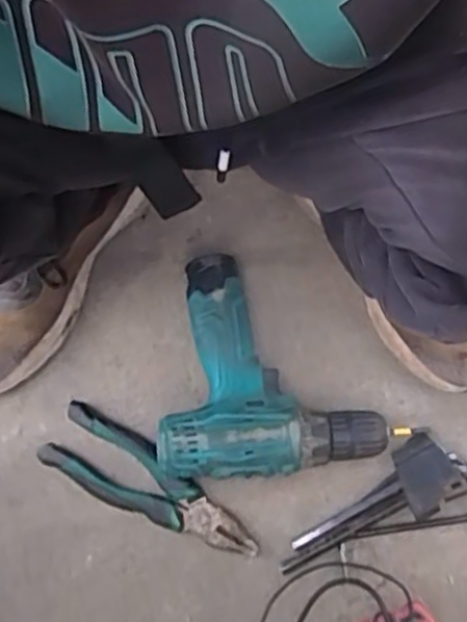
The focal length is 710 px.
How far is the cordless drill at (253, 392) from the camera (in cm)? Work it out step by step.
Edges: (156, 433), (391, 432)
Real span parallel to the image plane ≈ 20.5 cm
Span in pixels = sqrt((391 - 156)^2 + (433 - 432)^2) = 235 px
Distance = focal length * real span / span in pixels = 710 * 20.5 / 235 = 61.9 cm
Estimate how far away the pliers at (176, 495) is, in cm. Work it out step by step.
Edges: (68, 418), (251, 535)
Real span parallel to the image plane ≈ 18.0 cm
Span in pixels = sqrt((251 - 68)^2 + (535 - 418)^2) = 217 px
Distance = focal length * real span / span in pixels = 710 * 18.0 / 217 = 58.9 cm
